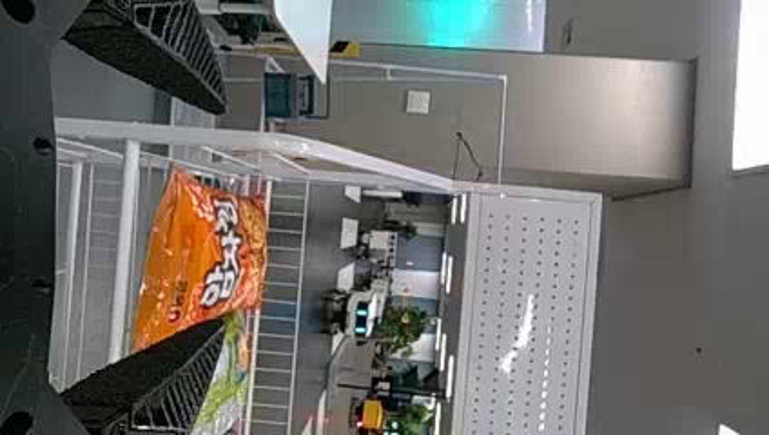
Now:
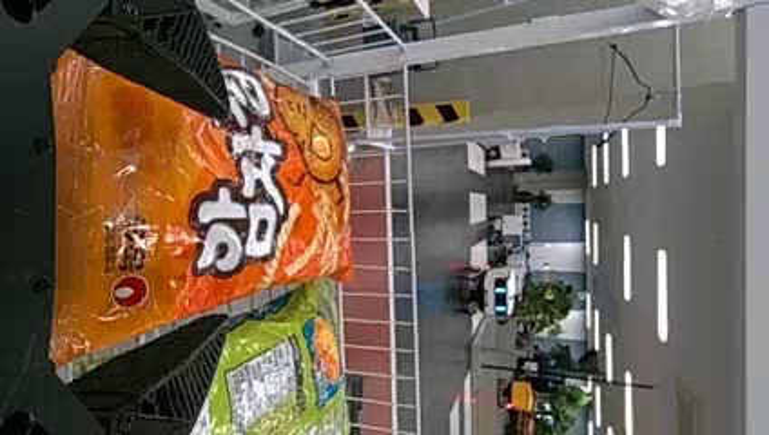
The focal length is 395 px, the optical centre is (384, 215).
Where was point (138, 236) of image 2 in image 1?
[182, 291]
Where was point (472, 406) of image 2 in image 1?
[324, 426]
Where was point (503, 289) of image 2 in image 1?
[364, 311]
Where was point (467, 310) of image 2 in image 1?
[328, 331]
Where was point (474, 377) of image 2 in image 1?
[329, 397]
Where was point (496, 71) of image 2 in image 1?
[375, 127]
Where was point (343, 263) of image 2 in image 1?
[257, 298]
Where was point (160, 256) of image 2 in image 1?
[188, 299]
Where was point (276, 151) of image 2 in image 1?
[238, 241]
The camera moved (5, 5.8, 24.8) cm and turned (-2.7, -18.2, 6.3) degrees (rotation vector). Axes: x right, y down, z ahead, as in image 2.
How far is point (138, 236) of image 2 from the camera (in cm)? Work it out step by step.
In image 1: (182, 291)
Lens distortion: small
With the camera's turn undone = (182, 291) rotated by (2.7, 18.2, -6.3) degrees = (330, 278)
Shift in x = 330 - 138 = 192 px
Pixels from centre = 330 - 384 = -54 px
Depth = (focal length * move right - pixels from centre * move ahead) / shift = (395 * 5 - (-54) * 24.8) / 192 = (1975 - (-1339.2)) / 192 = 3314.2 / 192 = 17.3 cm
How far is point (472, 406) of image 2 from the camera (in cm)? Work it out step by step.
In image 1: (324, 426)
Lens distortion: small
With the camera's turn undone = (324, 426) rotated by (2.7, 18.2, -6.3) degrees = (473, 403)
Shift in y = 403 - 406 = -3 px, too small to triangulate
Estimated depth: about 618.7 cm
